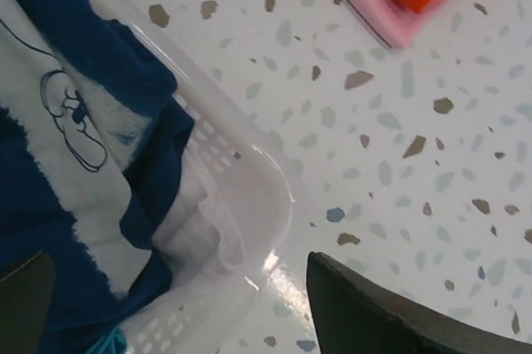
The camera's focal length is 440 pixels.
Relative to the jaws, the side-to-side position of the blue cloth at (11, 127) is 8.4 cm left.
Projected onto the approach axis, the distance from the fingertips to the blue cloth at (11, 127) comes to 8.5 cm.
